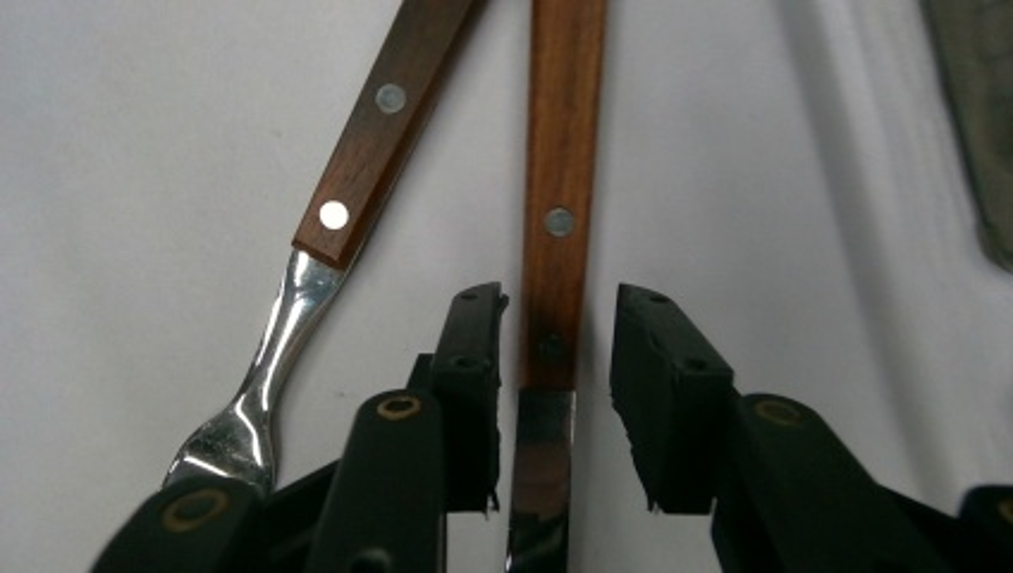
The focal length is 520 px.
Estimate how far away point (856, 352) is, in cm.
12.3
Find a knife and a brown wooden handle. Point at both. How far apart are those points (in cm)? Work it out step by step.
Knife: pixel (543, 550), depth ≈ 11.0 cm
Brown wooden handle: pixel (424, 41), depth ≈ 10.4 cm
Offset across the image ≈ 10.8 cm
Depth offset = 11.0 - 10.4 = 0.6 cm
Straight-line distance = √(offset across the image² + depth offset²) = √(10.8² + 0.6²) = 10.8 cm
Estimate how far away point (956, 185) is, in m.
0.119
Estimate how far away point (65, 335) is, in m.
0.119
